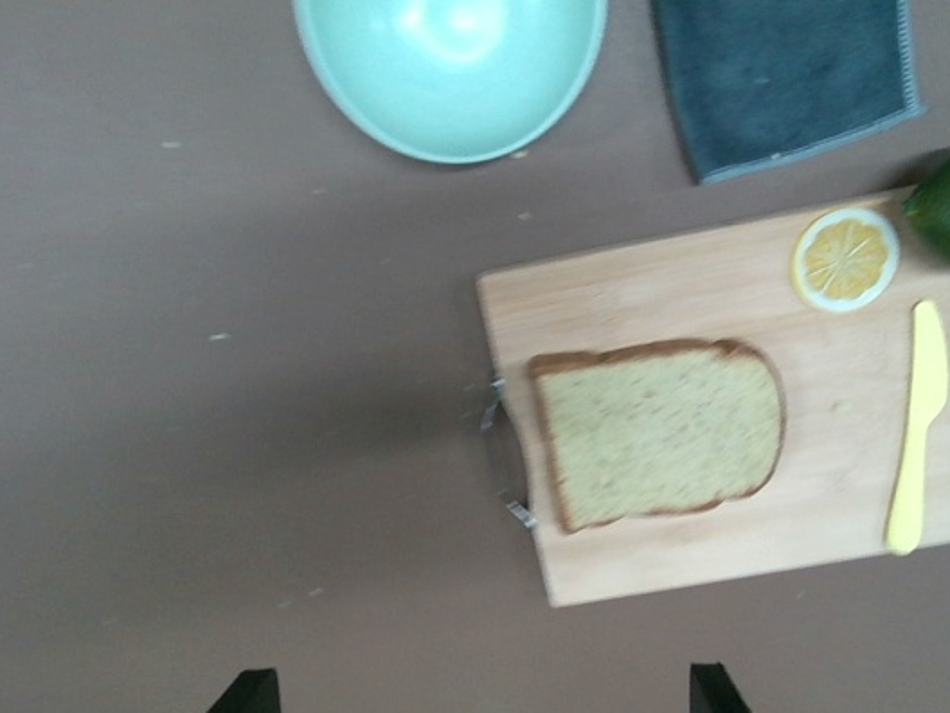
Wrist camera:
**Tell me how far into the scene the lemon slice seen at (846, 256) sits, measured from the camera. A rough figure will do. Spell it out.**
Thirty-nine centimetres

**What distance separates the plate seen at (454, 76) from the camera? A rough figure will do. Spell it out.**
Thirty-five centimetres

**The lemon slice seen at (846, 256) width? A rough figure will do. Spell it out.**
Six centimetres

